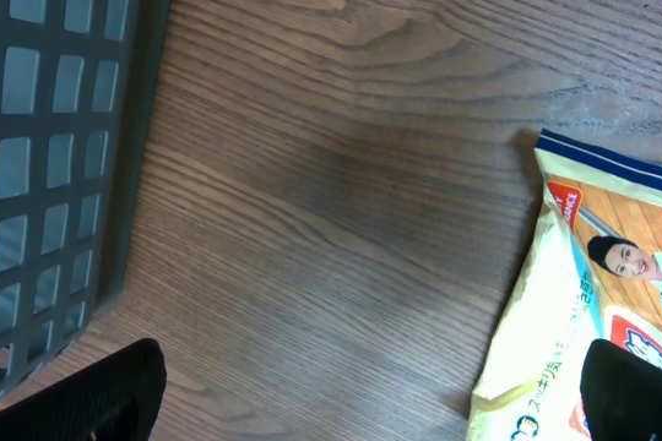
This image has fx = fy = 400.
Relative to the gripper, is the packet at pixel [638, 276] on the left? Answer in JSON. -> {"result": false}
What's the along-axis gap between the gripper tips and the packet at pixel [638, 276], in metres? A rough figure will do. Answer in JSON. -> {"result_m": 0.10}
